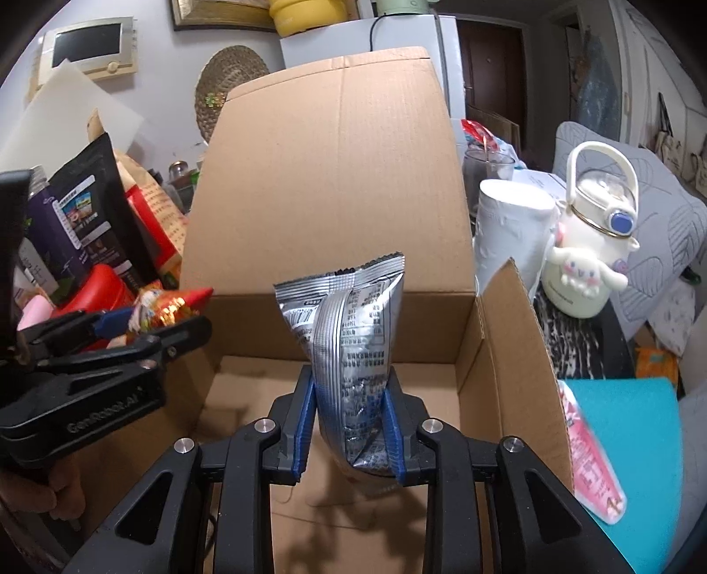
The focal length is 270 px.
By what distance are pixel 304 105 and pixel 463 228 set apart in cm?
17.3

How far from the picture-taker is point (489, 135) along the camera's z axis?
0.40 meters

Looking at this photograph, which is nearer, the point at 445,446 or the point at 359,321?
the point at 445,446

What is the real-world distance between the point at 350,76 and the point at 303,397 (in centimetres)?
26.1

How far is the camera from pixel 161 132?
14.88 inches

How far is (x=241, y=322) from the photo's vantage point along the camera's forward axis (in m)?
0.21

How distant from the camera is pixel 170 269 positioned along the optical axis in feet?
0.74

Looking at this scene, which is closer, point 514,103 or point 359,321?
point 359,321

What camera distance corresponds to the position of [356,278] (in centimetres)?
12.2

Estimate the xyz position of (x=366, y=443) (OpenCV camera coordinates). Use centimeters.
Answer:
(0.7, 5.5, 9.5)

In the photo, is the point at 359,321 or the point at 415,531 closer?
the point at 359,321

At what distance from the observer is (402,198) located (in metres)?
0.17

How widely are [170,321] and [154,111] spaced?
1.740ft

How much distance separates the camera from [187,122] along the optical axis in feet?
1.41

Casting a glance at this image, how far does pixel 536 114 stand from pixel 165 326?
3.63m

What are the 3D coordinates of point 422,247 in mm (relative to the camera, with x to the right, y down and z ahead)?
(46, -34, 163)

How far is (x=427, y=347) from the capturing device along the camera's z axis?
0.20 meters
